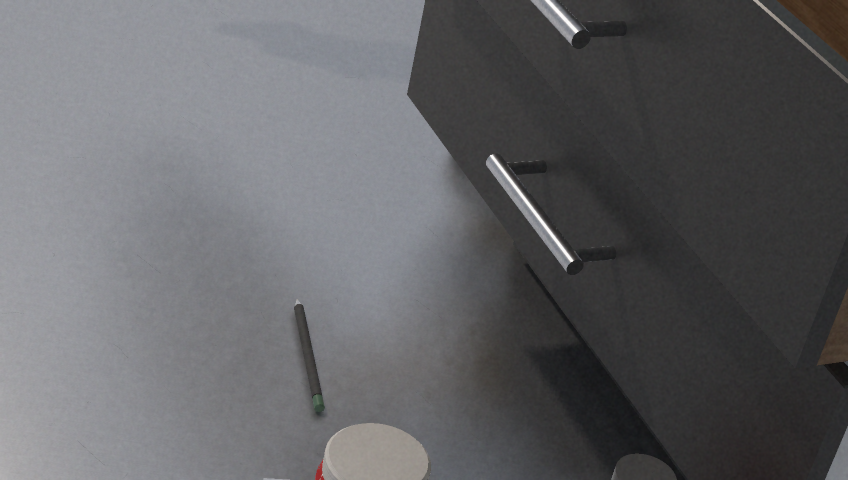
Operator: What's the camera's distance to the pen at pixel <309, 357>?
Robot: Roughly 115.0 cm
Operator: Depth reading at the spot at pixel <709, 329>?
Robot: Roughly 84.3 cm
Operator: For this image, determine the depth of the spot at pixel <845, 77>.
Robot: Roughly 67.6 cm
